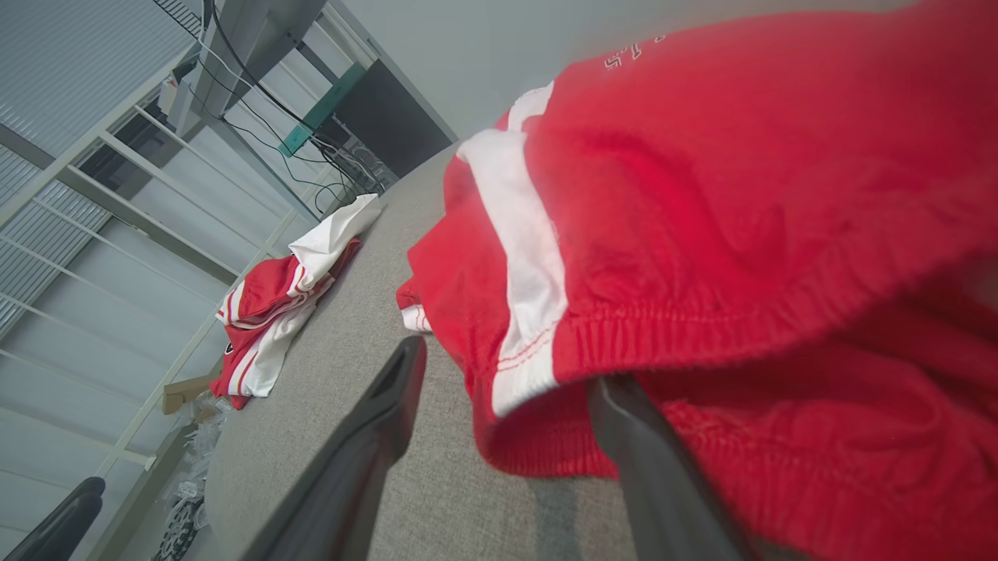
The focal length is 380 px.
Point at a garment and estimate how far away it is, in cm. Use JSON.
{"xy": [268, 306], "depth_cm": 35.7}
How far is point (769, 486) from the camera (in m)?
0.07
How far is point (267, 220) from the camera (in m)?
1.95
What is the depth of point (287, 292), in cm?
34.9
